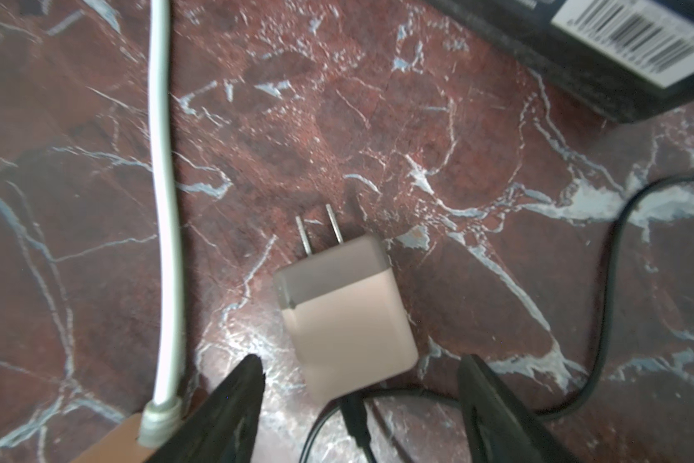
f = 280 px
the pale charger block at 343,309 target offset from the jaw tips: 0.7 cm to the left; 1.5 cm up; 1.0 cm forward
